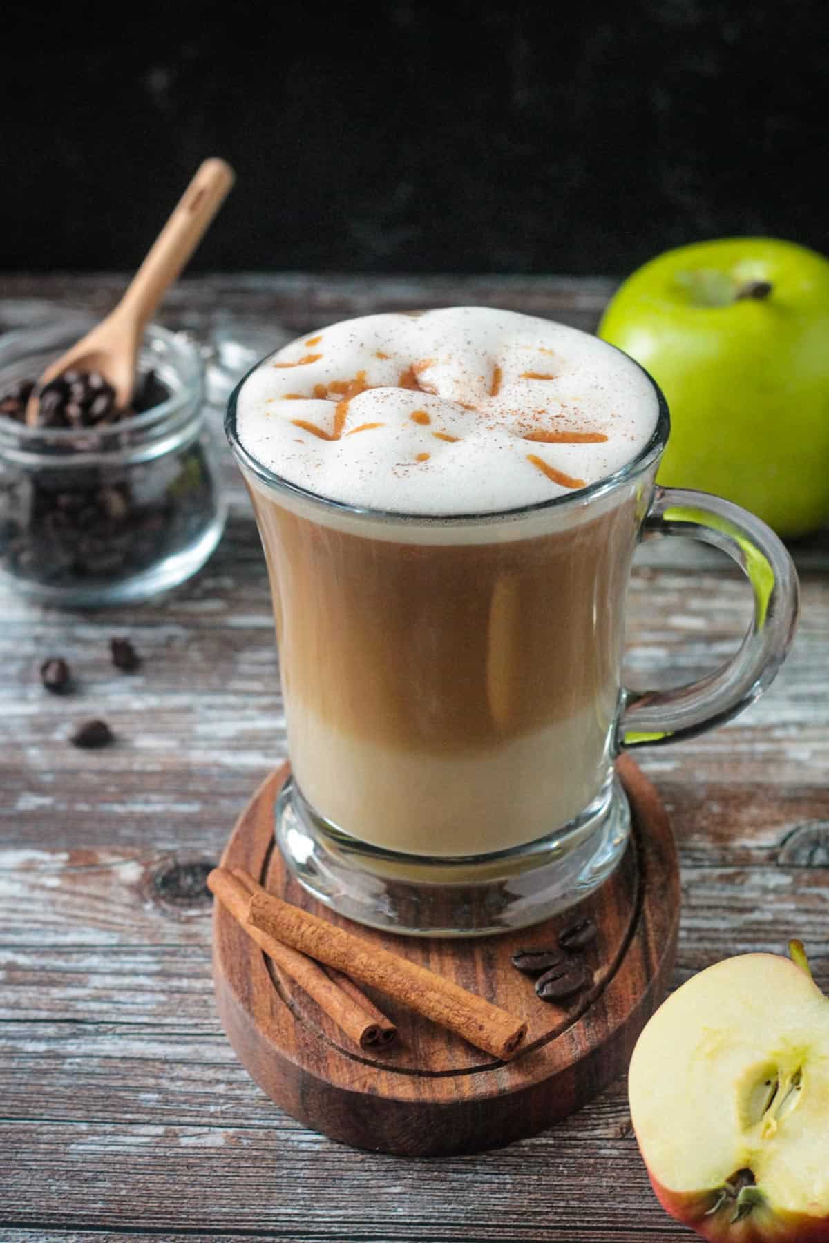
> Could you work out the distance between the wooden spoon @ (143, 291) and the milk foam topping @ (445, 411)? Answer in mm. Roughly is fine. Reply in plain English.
The distance of the wooden spoon @ (143, 291) from the milk foam topping @ (445, 411) is about 244 millimeters.
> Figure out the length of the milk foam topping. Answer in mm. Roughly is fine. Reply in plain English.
End to end, the milk foam topping spans about 86 millimeters.
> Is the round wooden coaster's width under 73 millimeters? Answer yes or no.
No
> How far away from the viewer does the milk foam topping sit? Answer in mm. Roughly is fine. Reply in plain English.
From the lens, the milk foam topping is about 398 millimeters away.
